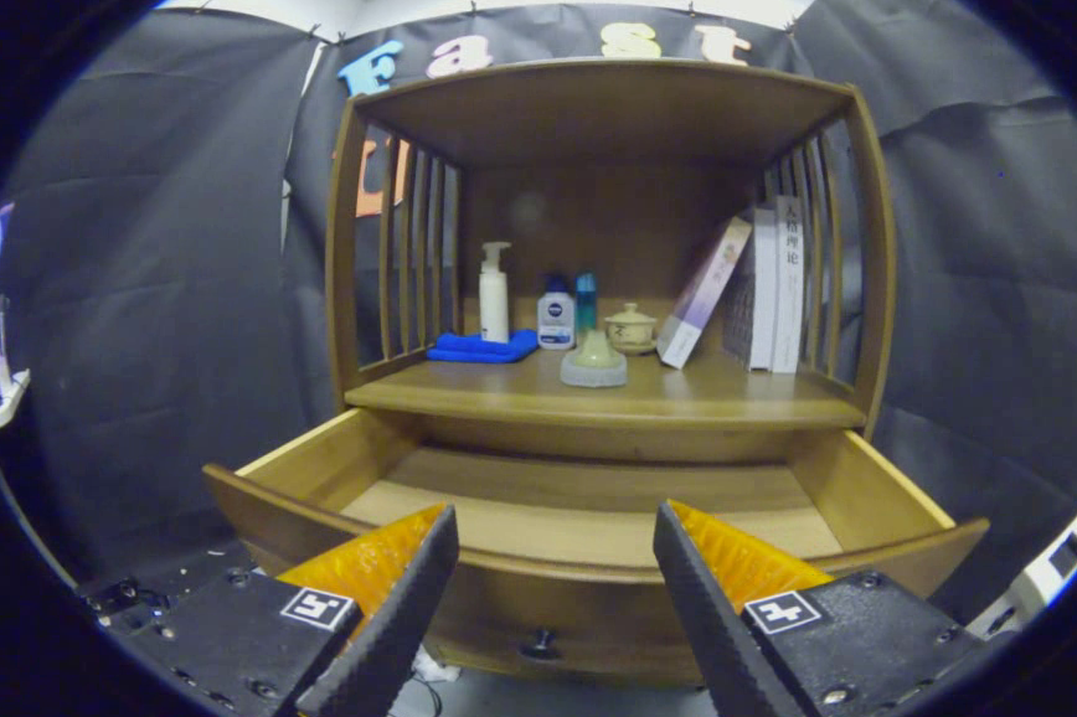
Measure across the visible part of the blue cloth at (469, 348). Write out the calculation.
Real size ≈ 16.3 cm
Endpoints: (428, 350), (536, 345)
Apparent size = √((536 - 428)² + (350 - 345)²) = 108 px
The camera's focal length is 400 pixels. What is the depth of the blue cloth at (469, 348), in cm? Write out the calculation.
Depth = focal length × real size / apparent size = 400 × 16.3 / 108 = 60.4 cm
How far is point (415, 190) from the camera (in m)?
0.531
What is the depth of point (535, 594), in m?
0.160
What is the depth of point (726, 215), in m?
0.596
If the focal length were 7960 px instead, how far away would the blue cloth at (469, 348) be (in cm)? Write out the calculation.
Depth = focal length × real size / apparent size = 7960 × 16.3 / 108 = 1201.4 cm
